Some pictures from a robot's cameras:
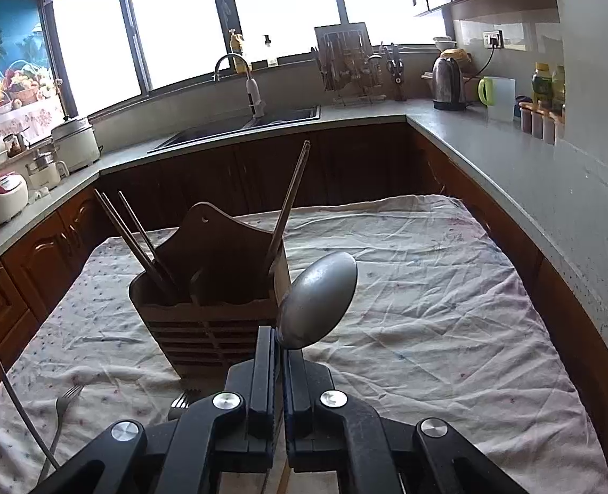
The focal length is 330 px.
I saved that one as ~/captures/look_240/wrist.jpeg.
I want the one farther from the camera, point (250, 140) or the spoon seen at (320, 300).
point (250, 140)
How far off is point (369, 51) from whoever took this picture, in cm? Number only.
138
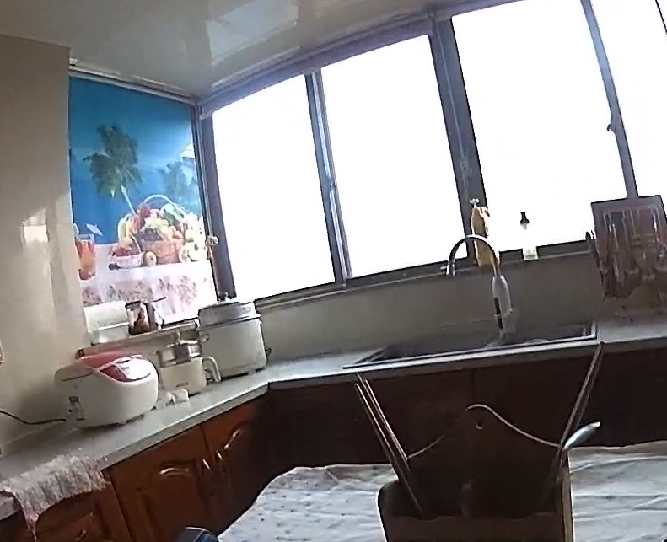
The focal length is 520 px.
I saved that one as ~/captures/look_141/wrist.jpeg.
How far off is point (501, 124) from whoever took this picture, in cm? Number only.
209
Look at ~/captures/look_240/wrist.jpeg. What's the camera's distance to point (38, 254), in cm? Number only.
95
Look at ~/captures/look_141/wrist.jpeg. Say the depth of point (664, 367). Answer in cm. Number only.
114
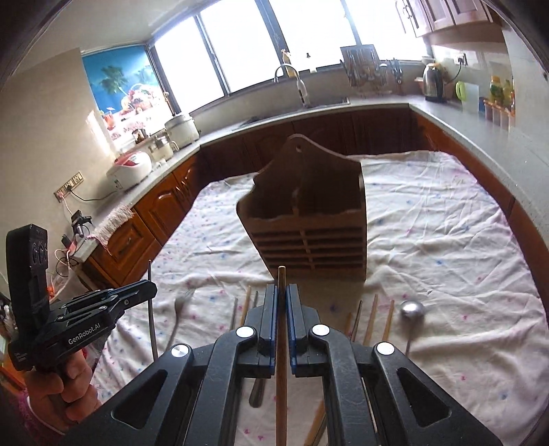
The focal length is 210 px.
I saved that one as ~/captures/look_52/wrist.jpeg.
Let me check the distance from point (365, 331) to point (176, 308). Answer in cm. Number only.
30
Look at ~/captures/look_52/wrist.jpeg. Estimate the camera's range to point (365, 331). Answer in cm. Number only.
22
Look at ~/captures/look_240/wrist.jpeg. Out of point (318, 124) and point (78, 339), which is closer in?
point (78, 339)
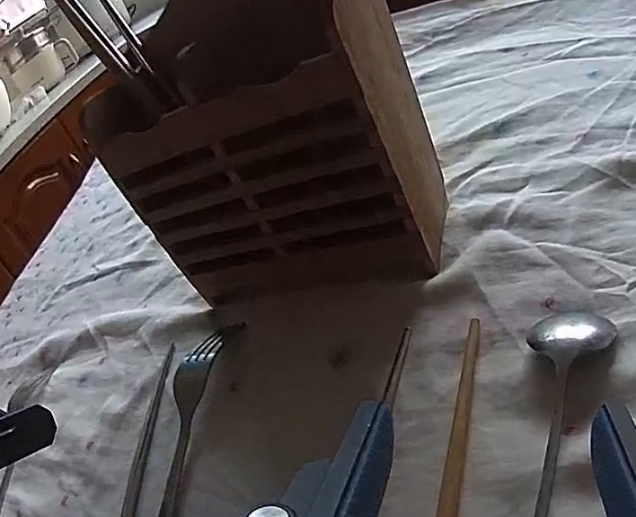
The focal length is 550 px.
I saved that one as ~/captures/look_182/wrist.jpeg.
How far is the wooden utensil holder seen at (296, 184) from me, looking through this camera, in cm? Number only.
25
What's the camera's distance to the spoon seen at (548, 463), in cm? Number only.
16
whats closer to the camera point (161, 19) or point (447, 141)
point (161, 19)
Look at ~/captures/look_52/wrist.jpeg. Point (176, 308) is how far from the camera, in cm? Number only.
32
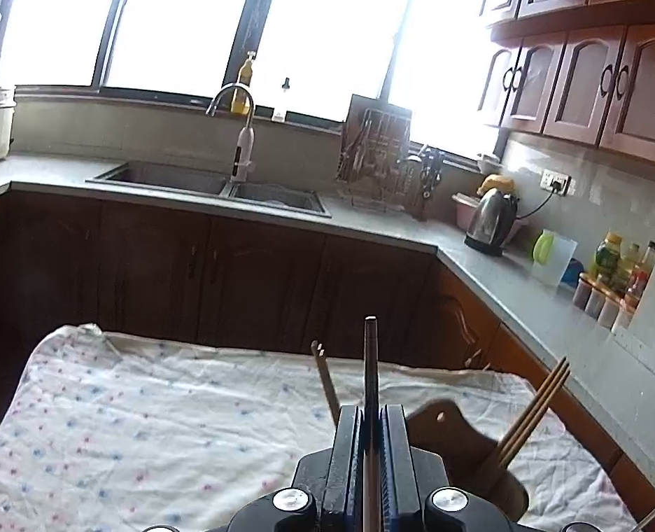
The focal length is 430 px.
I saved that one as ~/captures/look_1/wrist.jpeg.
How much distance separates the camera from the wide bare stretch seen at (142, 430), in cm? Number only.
43
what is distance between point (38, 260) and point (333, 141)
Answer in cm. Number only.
121
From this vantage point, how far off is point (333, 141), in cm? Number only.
174
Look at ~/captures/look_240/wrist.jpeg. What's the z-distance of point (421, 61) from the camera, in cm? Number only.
146
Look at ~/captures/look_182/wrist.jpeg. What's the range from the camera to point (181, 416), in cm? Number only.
26
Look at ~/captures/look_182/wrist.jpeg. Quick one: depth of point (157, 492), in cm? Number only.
24
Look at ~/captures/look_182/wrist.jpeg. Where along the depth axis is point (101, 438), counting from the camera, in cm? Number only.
29
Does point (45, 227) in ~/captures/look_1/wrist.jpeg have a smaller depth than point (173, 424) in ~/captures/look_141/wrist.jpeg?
Yes.
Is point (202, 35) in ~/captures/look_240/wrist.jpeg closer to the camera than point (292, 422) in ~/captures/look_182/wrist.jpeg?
No.
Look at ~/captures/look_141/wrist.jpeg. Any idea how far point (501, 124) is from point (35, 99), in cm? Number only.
189
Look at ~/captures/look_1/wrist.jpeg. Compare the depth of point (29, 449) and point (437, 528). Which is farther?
point (29, 449)
